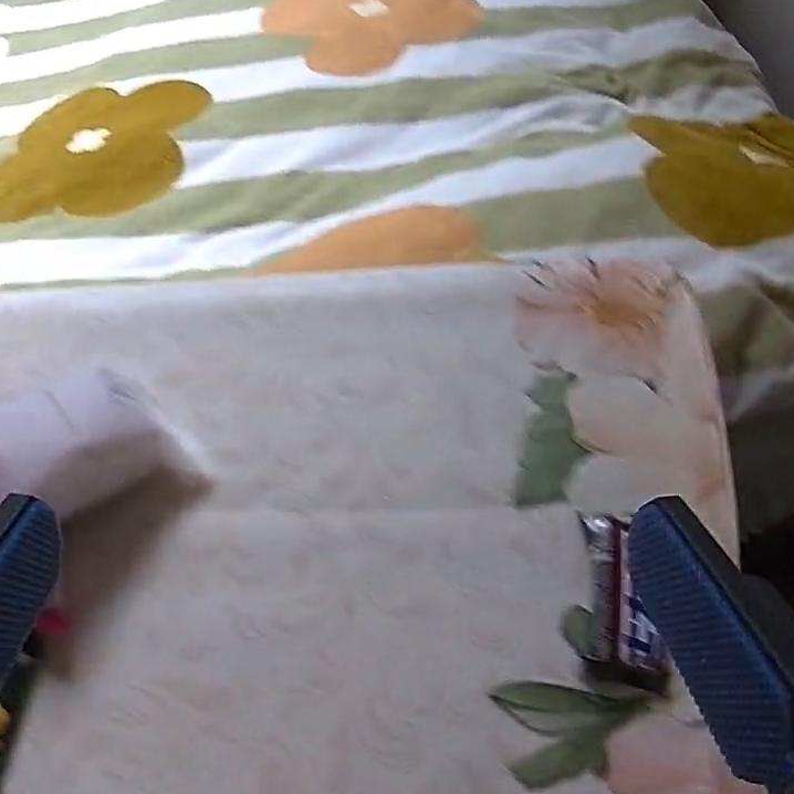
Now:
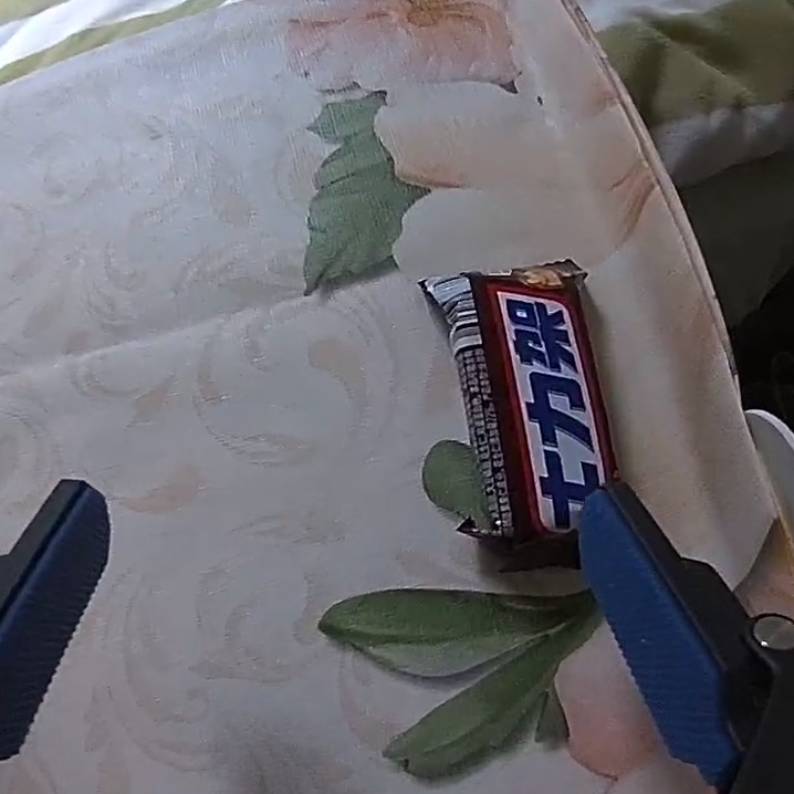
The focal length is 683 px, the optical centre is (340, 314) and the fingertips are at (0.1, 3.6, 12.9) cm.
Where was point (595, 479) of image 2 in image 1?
[652, 642]
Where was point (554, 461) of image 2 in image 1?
[634, 628]
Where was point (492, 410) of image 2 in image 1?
[608, 596]
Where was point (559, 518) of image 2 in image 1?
[630, 657]
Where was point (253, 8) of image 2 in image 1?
[492, 276]
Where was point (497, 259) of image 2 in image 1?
[624, 505]
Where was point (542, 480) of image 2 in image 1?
[626, 637]
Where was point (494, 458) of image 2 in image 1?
[605, 621]
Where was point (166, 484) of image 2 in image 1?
[410, 603]
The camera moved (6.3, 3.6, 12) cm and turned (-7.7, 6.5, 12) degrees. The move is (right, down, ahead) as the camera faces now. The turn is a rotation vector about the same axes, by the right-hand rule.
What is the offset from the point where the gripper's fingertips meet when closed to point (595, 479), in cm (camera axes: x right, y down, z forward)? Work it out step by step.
Match in image 1: (652, 642)
Lens distortion: too large to triangulate
Depth ≈ 13.2 cm
Right of the camera ≈ 5.3 cm
Down from the camera ≈ 3.4 cm
Offset = (right, down, depth) - fingertips = (5.3, 3.4, 13.2) - (0.1, 3.6, 12.9) = (5.2, -0.2, 0.3) cm
Between the fingers? no
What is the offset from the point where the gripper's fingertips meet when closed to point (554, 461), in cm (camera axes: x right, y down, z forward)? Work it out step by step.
Match in image 1: (634, 628)
Lens distortion: too large to triangulate
Depth ≈ 13.4 cm
Right of the camera ≈ 4.4 cm
Down from the camera ≈ 3.0 cm
Offset = (right, down, depth) - fingertips = (4.4, 3.0, 13.4) - (0.1, 3.6, 12.9) = (4.3, -0.6, 0.5) cm
Between the fingers? maybe
